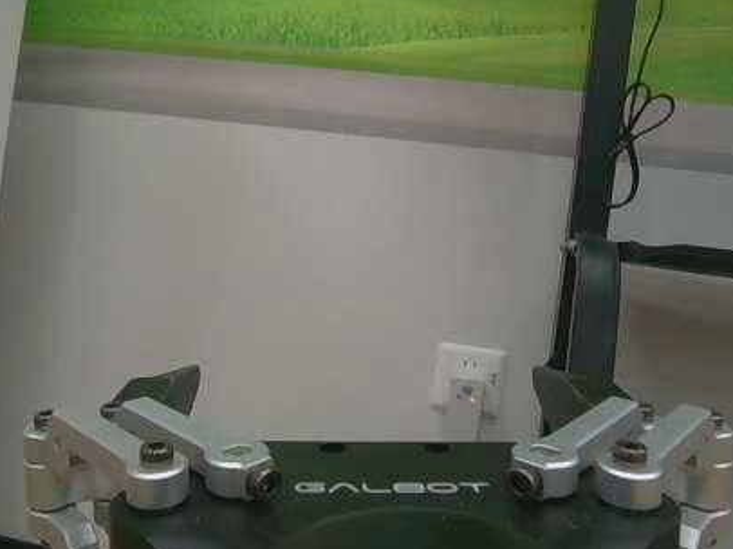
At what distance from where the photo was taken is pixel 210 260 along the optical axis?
37.86 inches

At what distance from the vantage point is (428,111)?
3.010 feet

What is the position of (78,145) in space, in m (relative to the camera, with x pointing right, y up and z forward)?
(-0.409, 0.183, 0.975)

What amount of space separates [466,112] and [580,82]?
0.483 ft

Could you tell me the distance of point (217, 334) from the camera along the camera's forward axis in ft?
3.169

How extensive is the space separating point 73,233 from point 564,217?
2.200ft

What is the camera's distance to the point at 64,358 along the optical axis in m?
0.995

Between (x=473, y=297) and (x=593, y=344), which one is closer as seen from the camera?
(x=593, y=344)

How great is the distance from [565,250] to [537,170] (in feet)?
0.584

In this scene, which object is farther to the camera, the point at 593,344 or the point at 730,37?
the point at 730,37

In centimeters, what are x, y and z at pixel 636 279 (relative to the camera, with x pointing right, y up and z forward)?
(33.6, -0.5, 90.1)

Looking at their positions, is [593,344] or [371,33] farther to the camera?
[371,33]

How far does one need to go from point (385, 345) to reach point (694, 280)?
0.392m

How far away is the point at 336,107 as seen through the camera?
931 mm

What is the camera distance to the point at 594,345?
26.12 inches

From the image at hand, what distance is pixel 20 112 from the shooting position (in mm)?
980

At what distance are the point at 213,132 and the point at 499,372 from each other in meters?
0.494

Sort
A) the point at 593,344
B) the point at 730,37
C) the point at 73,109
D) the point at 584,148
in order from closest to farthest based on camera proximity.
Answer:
1. the point at 593,344
2. the point at 584,148
3. the point at 730,37
4. the point at 73,109

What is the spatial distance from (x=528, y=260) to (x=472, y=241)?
0.074 meters

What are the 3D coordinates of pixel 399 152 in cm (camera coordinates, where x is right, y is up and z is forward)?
(4.3, 16.0, 92.4)

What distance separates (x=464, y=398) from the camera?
0.896 meters

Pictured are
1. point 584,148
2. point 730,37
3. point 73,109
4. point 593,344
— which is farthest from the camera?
point 73,109

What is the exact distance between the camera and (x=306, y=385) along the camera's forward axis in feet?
3.130
